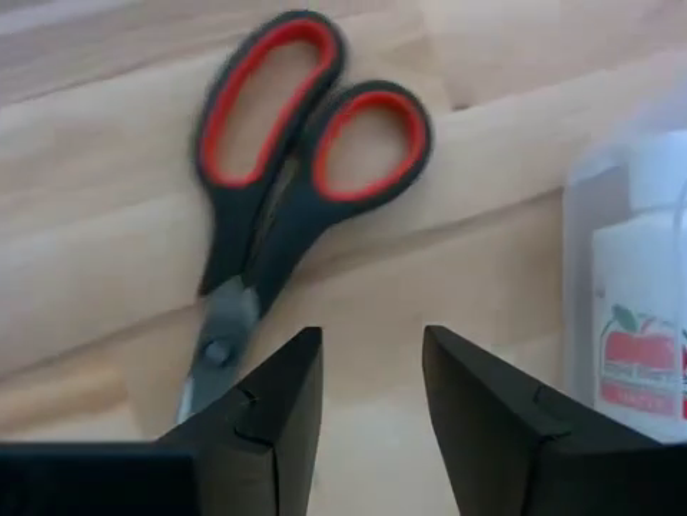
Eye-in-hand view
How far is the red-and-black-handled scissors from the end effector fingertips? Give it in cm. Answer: 6.4 centimetres
